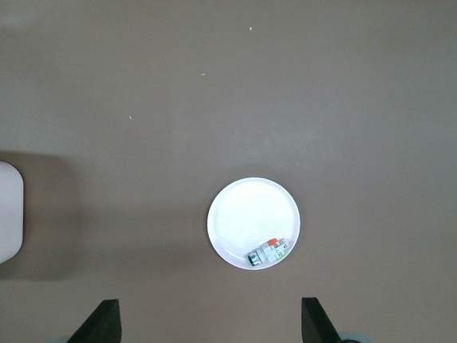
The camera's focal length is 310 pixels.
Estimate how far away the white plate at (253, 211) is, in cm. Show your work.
Real size: about 18.5 cm
Edges: (207, 223), (300, 223)
Apparent size = 300 - 207 = 93 px
Depth = focal length * real size / apparent size = 310 * 18.5 / 93 = 61.7 cm
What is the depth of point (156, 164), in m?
0.62
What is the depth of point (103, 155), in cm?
61.4
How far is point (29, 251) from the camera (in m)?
0.62
